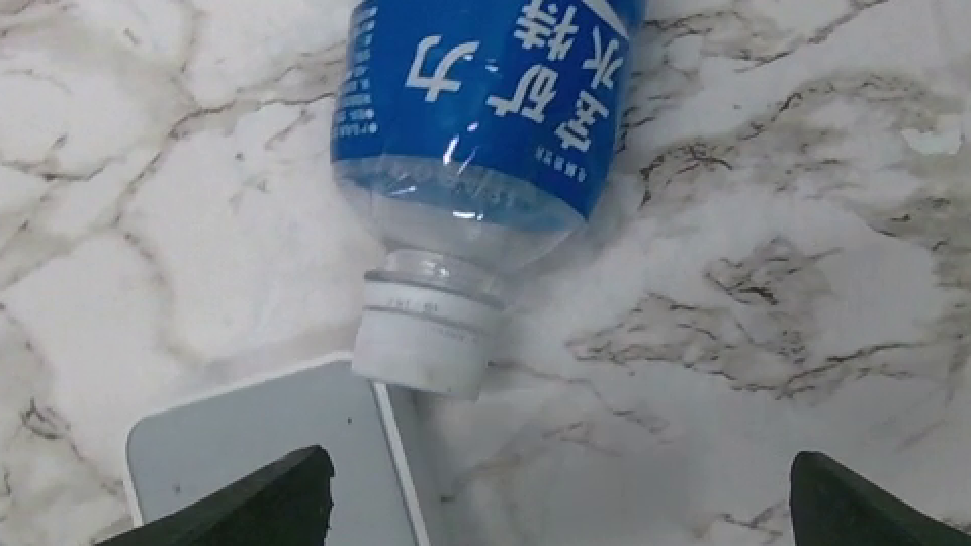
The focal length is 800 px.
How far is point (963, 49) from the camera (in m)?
0.212
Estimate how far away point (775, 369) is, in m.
0.211
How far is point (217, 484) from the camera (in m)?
0.193
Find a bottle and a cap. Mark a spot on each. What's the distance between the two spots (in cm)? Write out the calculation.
Bottle: pixel (500, 5), depth ≈ 15.4 cm
Cap: pixel (423, 338), depth ≈ 16.8 cm
Gap in the image plane ≈ 6.7 cm
Depth gap = 16.8 - 15.4 = 1.4 cm
Distance = √(gap in the image plane² + depth gap²) = √(6.7² + 1.4²) = 6.8 cm
